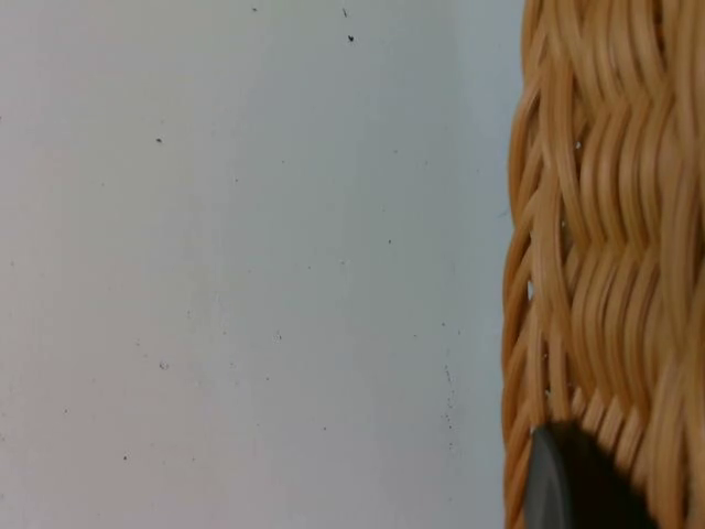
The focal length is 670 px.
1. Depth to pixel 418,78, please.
Approximately 318 mm.
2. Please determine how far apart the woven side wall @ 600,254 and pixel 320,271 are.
Approximately 191 mm.
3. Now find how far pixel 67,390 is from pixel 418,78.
Approximately 202 mm.
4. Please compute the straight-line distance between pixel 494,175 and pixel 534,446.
Approximately 241 mm.
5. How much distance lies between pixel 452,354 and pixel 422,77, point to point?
Approximately 133 mm.
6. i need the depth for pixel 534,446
Approximately 116 mm.
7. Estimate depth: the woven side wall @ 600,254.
Approximately 106 mm.
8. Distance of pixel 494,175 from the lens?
Approximately 340 mm.
